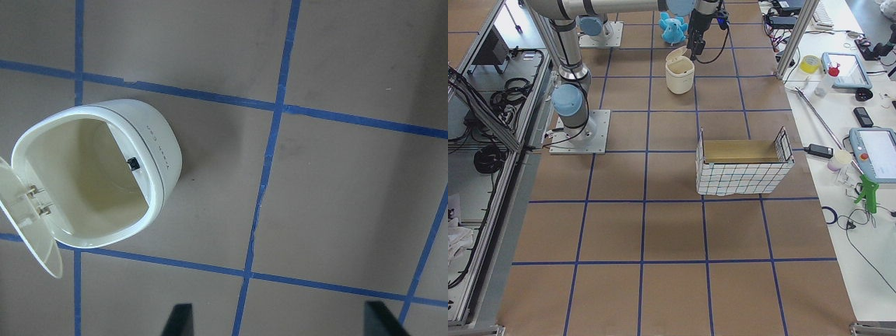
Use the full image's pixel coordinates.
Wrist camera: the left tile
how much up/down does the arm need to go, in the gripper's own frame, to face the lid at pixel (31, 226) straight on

Go 0.8 centimetres up.

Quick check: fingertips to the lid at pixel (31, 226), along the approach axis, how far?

About 16.3 centimetres along the axis.

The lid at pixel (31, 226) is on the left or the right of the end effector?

Left, that's it.

